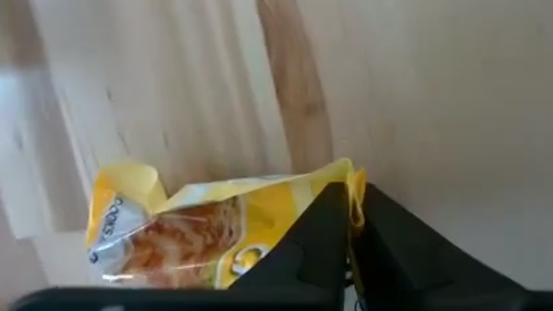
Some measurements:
Distance of pixel (172, 106) from the lens in centimetres? Format: JSON -> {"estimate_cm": 15.1}
Which one's nearer, pixel (44, 60) or pixel (487, 237)? Format: JSON -> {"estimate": "pixel (487, 237)"}
Could you check if pixel (535, 21) is closer to the camera than 15 cm? Format: JSON -> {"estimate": true}
Can you tell how far pixel (314, 107) is from the camera in centimetres? Format: JSON -> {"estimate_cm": 13.3}
What's the distance between pixel (487, 237) and pixel (44, 60) in centimetres? Format: JSON -> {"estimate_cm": 16.6}
camera to pixel (512, 267) distance pls
Report lengths in centimetres. Format: JSON -> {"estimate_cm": 12.3}
Less than 6 cm from the camera: is that where pixel (471, 219) is? Format: JSON -> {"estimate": false}
